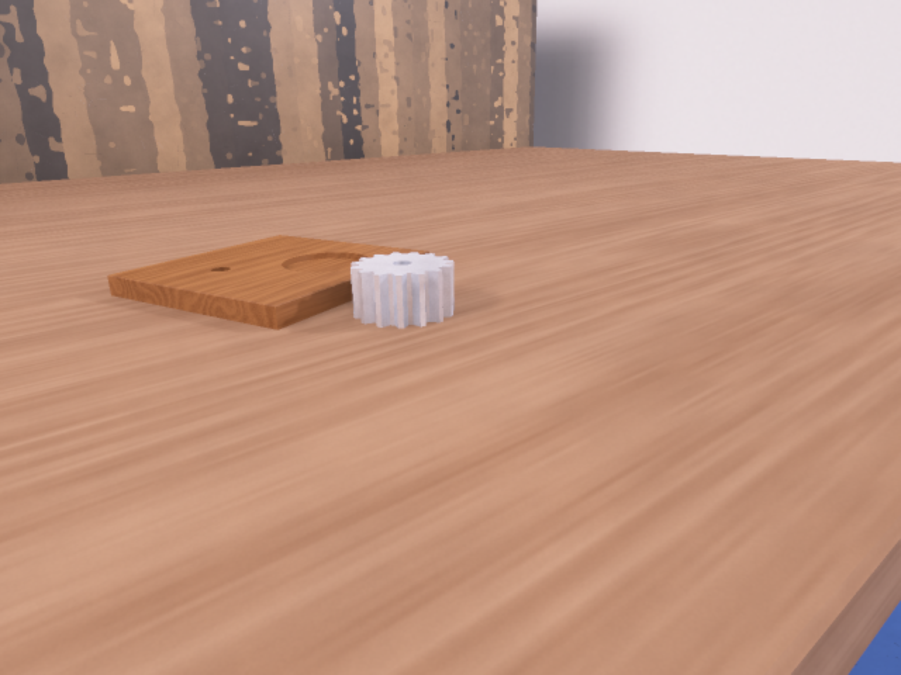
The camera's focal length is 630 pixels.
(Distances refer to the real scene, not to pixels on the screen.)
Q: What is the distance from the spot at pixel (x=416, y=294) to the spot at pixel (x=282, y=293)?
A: 0.059 m
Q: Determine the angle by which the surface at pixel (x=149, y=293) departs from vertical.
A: 0°
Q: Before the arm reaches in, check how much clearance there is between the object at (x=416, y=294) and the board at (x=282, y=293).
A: 0.010 m
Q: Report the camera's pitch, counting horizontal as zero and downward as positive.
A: 20°
